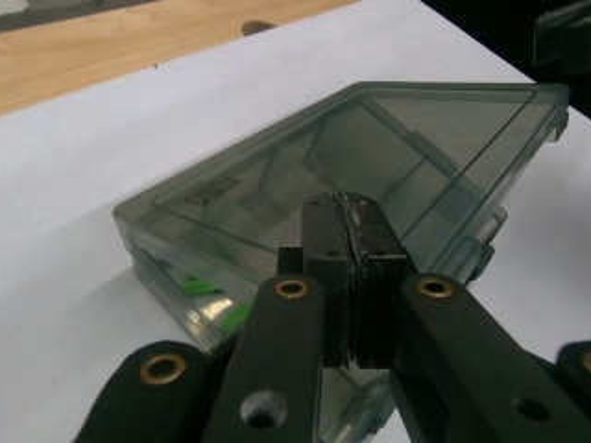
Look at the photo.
The distance from the camera to point (523, 251) comes out to 303 mm.
Point (172, 163) has a depth from the camera of 255 mm.
Of the pair point (0, 242) and point (19, 141), the one farther out is point (19, 141).
Looking through the camera, point (122, 285) is about 202 mm away.
The distance between the lens and point (556, 47) is 216 mm.
From where the picture was taken, point (495, 288) is about 275 mm away.
The straight-line distance between point (556, 47) and point (122, 285) is 262 mm.
